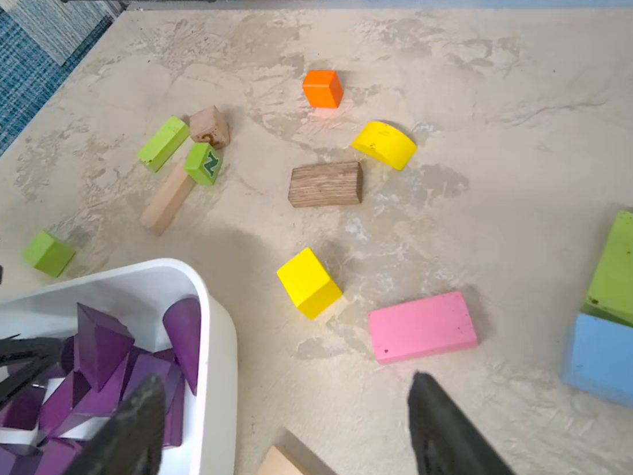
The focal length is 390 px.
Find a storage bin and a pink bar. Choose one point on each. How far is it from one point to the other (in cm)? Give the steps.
Storage bin: pixel (221, 346), depth ≈ 25.6 cm
Pink bar: pixel (423, 325), depth ≈ 24.2 cm
Difference across the image ≈ 12.9 cm
Depth difference = 25.6 − 24.2 = 1.4 cm
Distance = √(difference across the image² + depth difference²) = √(12.9² + 1.4²) = 13.0 cm
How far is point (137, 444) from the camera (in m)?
0.082
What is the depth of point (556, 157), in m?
0.280
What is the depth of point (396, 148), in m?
0.321
